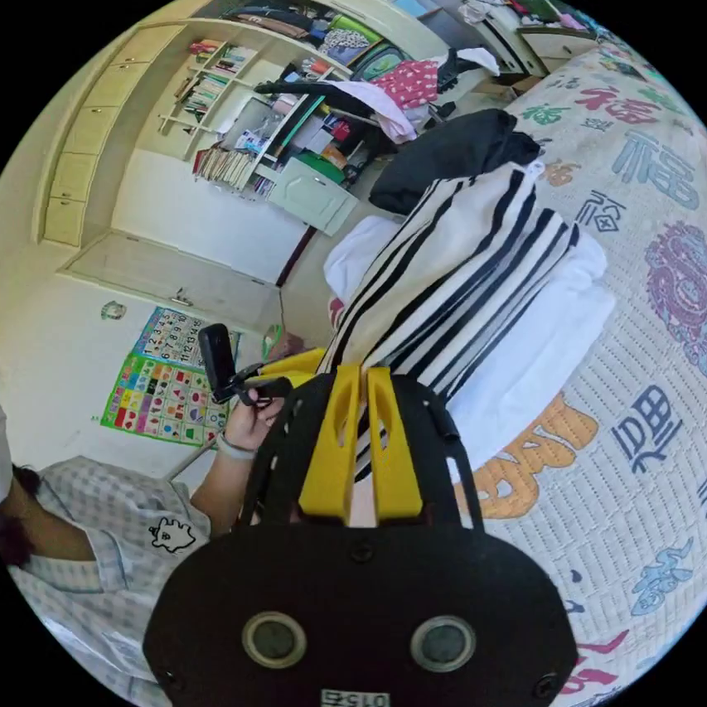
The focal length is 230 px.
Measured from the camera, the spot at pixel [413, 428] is 79 mm away.
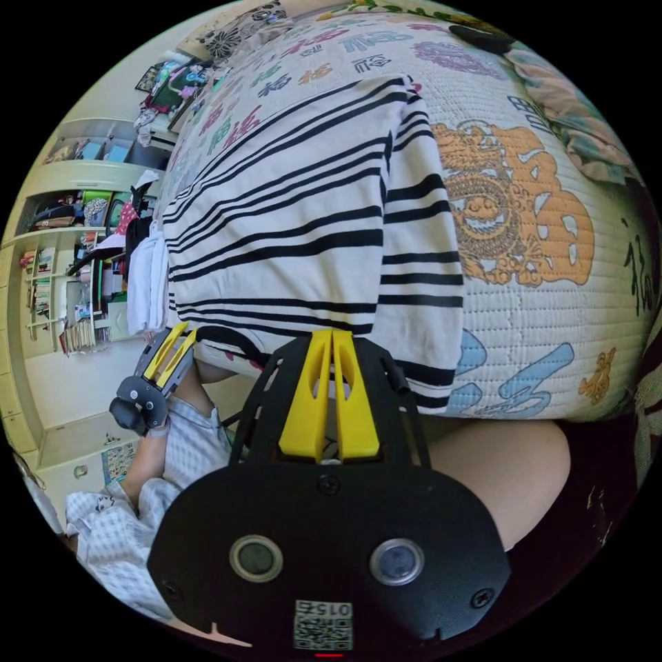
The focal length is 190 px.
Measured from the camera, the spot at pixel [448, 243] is 112 mm away.
